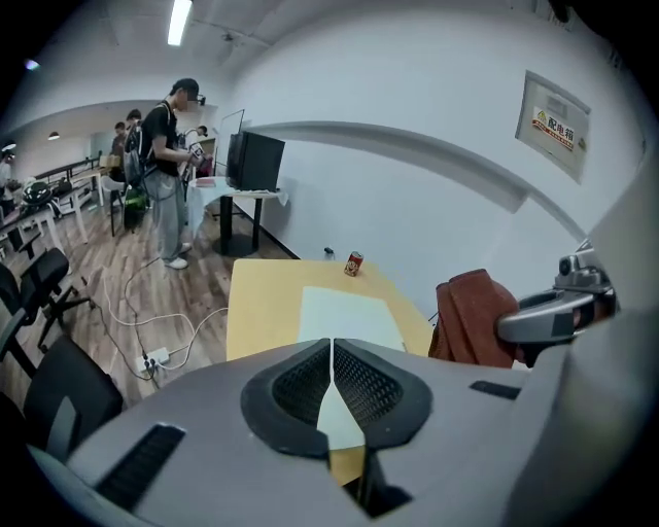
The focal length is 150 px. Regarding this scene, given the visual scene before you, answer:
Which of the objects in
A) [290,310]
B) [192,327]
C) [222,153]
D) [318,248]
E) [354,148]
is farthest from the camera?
[222,153]

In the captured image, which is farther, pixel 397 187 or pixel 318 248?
pixel 318 248

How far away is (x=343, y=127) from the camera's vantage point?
106.1 cm

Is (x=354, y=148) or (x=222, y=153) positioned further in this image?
(x=222, y=153)

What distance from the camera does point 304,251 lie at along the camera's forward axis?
1.750 metres

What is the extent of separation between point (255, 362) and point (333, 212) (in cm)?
142.6

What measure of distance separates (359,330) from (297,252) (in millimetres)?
1613

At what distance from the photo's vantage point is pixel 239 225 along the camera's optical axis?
218.3 centimetres

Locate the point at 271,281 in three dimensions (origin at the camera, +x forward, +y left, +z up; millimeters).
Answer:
(461, 184, -57)

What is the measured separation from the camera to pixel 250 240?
194.9 centimetres

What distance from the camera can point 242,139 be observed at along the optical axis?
930 mm

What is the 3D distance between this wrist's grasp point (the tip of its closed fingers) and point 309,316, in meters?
0.227

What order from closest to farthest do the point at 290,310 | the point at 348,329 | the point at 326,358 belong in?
1. the point at 326,358
2. the point at 348,329
3. the point at 290,310

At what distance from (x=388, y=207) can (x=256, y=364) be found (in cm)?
121.0

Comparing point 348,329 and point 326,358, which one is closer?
point 326,358

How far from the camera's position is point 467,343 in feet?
0.345

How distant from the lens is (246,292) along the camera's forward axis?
395 mm

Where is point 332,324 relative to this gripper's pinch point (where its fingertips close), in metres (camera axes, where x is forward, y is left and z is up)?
(0.208, 0.006, -0.078)

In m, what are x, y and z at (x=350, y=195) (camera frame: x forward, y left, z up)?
(1.247, -0.166, 0.576)

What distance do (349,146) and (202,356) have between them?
1.909m

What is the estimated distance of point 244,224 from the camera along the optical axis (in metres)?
2.256

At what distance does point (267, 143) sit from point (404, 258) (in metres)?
1.466

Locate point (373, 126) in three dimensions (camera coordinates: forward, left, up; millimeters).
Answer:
(852, -293, 951)

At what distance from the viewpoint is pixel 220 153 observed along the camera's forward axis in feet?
7.365

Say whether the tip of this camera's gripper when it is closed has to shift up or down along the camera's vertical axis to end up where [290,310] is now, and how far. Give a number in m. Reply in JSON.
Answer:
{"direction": "down", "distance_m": 0.071}

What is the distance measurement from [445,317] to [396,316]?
1.297 ft

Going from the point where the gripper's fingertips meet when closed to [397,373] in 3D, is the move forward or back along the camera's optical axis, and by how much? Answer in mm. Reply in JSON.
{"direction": "back", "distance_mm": 51}
